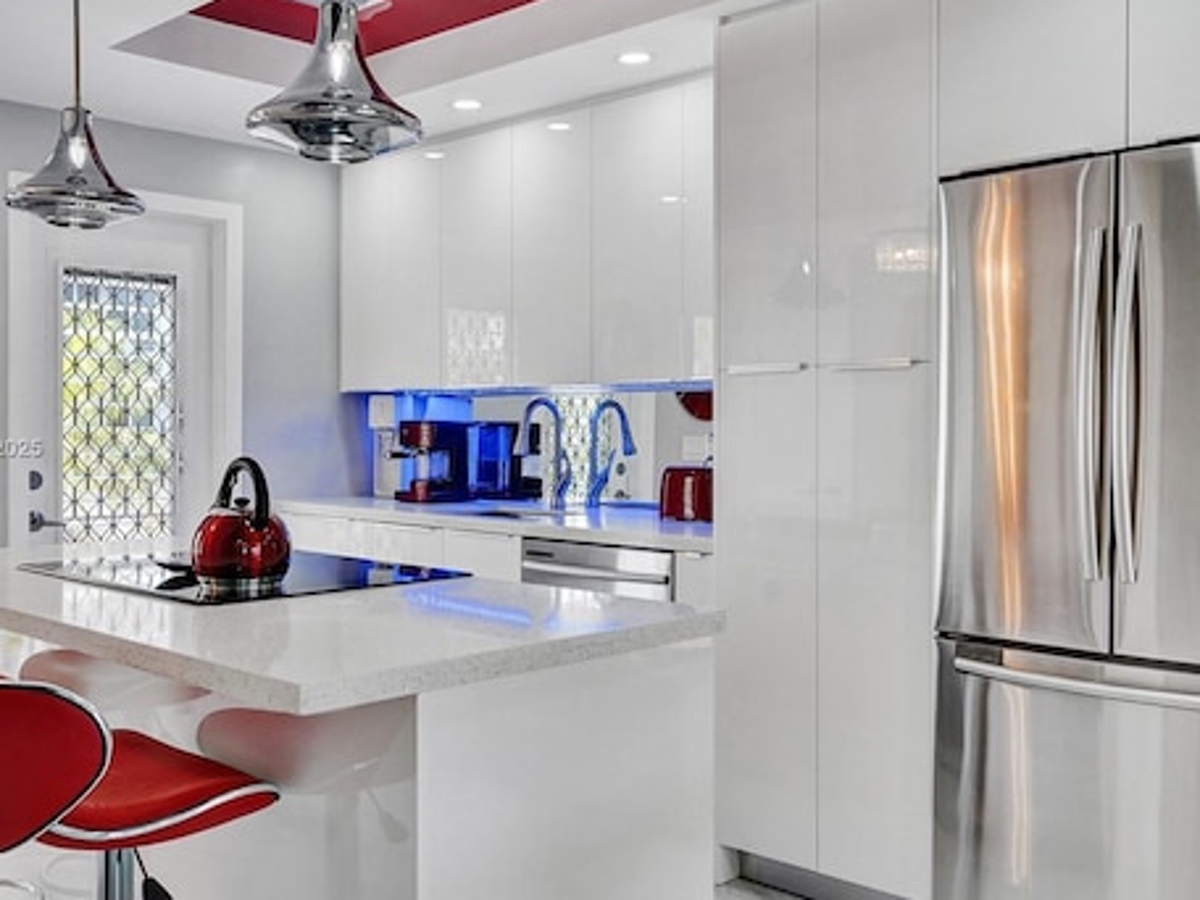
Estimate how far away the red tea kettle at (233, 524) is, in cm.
240.8
